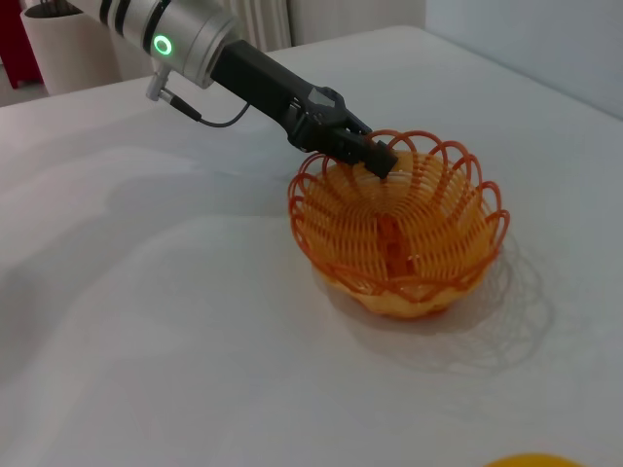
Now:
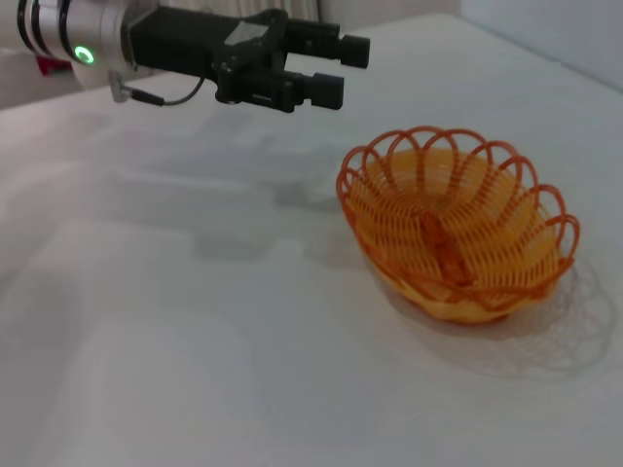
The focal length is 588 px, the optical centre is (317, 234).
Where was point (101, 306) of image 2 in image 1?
[63, 303]
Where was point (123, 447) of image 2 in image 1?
[81, 435]
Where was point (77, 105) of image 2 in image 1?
[44, 112]
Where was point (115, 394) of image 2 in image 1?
[74, 385]
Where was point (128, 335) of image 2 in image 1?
[88, 329]
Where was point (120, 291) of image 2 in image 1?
[82, 288]
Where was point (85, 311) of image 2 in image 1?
[46, 307]
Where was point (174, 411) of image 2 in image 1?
[134, 400]
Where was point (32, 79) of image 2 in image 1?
[1, 94]
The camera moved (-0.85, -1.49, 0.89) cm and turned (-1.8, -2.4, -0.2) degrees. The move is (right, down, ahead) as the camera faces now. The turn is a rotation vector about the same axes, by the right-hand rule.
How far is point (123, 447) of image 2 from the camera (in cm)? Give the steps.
Match in image 1: (81, 435)
Lens distortion: small
Corrected for the turn = (81, 435) rotated by (1.8, 2.4, 0.2) degrees = (111, 411)
Disparity in y = 411 - 447 = -36 px
Pixels from centre = 411 - 234 = 177 px
Depth = (focal length × move down - pixels from centre × move ahead) / disparity = (588 × (-1.49) - 177 × 0.89) / (-36) = (-876.12 - 157.53) / (-36) = -1033.65 / (-36) = 28.7 cm
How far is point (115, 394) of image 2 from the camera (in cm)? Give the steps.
Match in image 1: (74, 385)
Lens distortion: small
Corrected for the turn = (74, 385) rotated by (1.8, 2.4, 0.2) degrees = (104, 362)
Disparity in y = 362 - 394 = -32 px
Pixels from centre = 362 - 234 = 128 px
Depth = (focal length × move down - pixels from centre × move ahead) / disparity = (588 × (-1.49) - 128 × 0.89) / (-32) = (-876.12 - 113.92) / (-32) = -990.04 / (-32) = 30.9 cm
